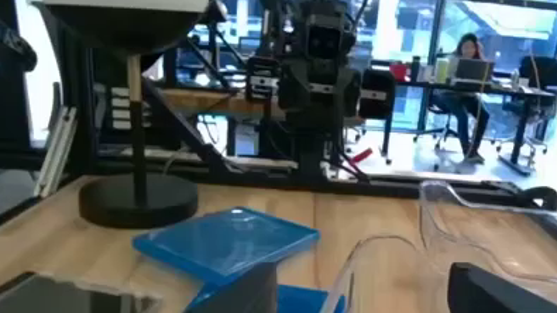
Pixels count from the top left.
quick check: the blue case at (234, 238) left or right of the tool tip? left
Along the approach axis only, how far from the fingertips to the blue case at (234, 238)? 376 mm
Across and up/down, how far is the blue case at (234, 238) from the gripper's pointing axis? 120 mm to the left / 154 mm down
